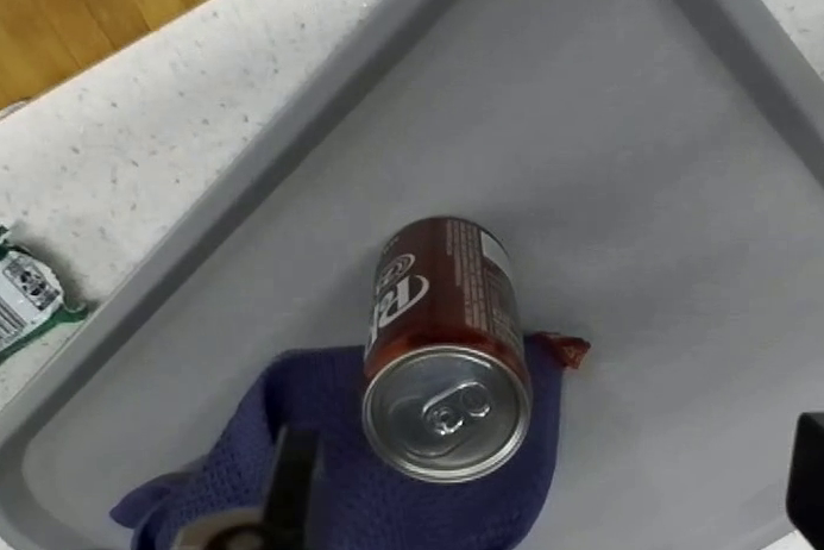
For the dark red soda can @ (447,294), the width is 5.2 cm.
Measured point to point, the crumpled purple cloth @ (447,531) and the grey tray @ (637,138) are 18.3 cm apart.
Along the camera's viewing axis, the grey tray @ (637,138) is 33.6 cm out.
